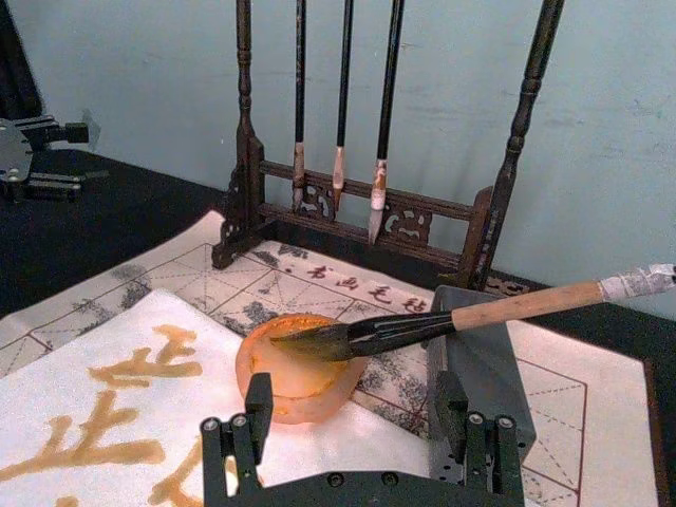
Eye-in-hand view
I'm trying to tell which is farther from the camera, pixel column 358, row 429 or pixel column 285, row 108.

pixel column 285, row 108

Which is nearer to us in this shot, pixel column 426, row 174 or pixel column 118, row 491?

pixel column 118, row 491

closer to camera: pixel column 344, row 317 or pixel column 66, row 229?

pixel column 344, row 317

